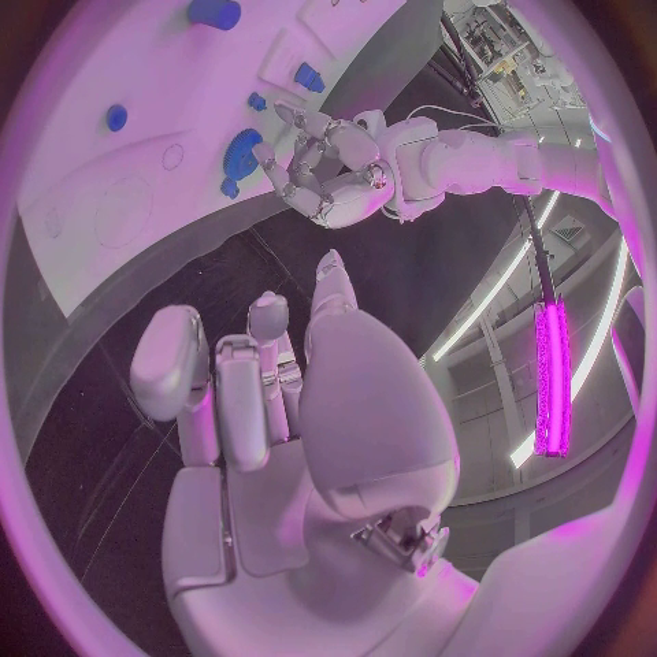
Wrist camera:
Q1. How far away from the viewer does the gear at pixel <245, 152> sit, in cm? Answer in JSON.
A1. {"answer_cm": 17.7}

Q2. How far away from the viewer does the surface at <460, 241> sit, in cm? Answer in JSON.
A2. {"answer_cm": 74.2}

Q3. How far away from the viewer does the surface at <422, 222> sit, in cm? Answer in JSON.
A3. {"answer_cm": 74.4}

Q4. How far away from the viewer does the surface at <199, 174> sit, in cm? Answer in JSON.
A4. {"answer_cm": 15.8}

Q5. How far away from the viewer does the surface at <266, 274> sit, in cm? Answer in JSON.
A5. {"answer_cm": 88.5}

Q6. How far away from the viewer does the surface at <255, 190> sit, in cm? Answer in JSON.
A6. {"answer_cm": 29.1}

